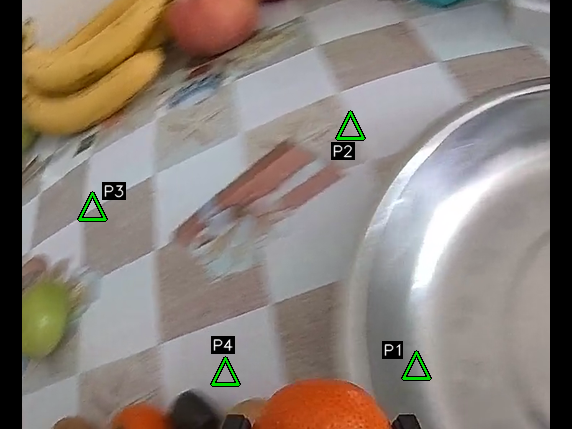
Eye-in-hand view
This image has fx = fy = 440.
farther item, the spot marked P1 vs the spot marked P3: The spot marked P3
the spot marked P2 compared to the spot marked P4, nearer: The spot marked P4
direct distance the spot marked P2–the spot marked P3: 7.6 inches
